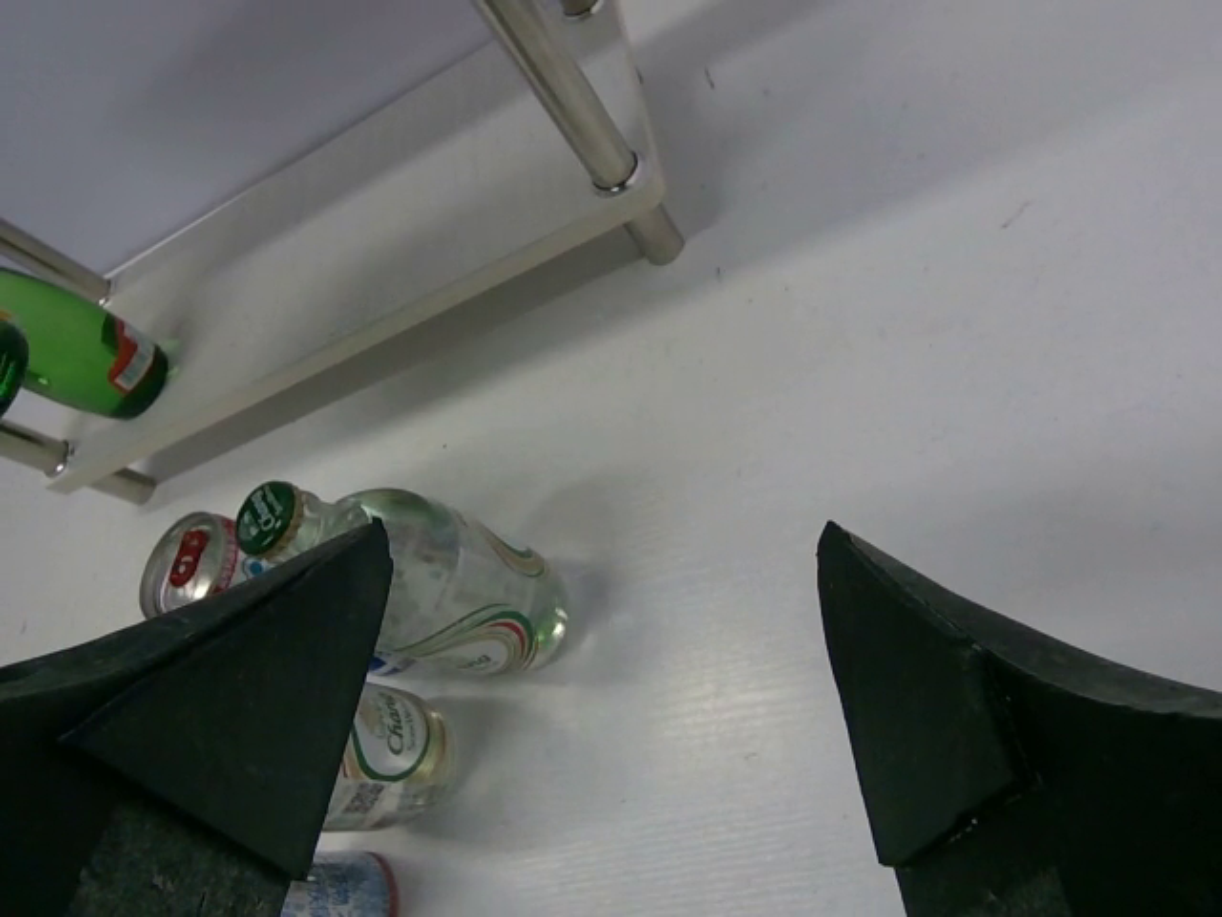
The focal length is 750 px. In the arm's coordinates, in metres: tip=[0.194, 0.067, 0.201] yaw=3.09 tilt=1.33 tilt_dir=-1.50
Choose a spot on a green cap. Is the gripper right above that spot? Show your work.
Green cap: pixel (270, 516)
Going straight down, the gripper lands at: (831, 680)
Error right in the image ≈ -0.143 m
Error up in the image ≈ 0.040 m
Image right, in the arm's axes = (cos(yaw), sin(yaw)) = (cos(3.09), sin(3.09)) = (-0.999, 0.052)
Image up, in the arm's axes = (-sin(yaw), cos(yaw)) = (-0.052, -0.999)
Move = error right × image right + error up × image up = -0.143 × (-0.999, 0.052) + 0.040 × (-0.052, -0.999) = (0.141, -0.047) m
Goal = tip + move = (0.194, 0.067) + (0.141, -0.047) = (0.335, 0.020) m
Length of the move = √(0.141² + (-0.047)²) = 0.149 m
Lined up (within 0.02 m)? 0.149 ≥ 0.02, so no
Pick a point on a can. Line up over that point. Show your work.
Can: pixel (197, 562)
Going straight down, the gripper lands at: (831, 680)
Error right in the image ≈ -0.232 m
Error up in the image ≈ 0.044 m
Image right, in the arm's axes = (cos(yaw), sin(yaw)) = (cos(3.09), sin(3.09)) = (-0.999, 0.052)
Image up, in the arm's axes = (-sin(yaw), cos(yaw)) = (-0.052, -0.999)
Move = error right × image right + error up × image up = -0.232 × (-0.999, 0.052) + 0.044 × (-0.052, -0.999) = (0.229, -0.056) m
Goal = tip + move = (0.194, 0.067) + (0.229, -0.056) = (0.423, 0.011) m
Length of the move = √(0.229² + (-0.056)²) = 0.236 m
Lined up to begin with (within 0.02 m)? 0.236 ≥ 0.02, so no
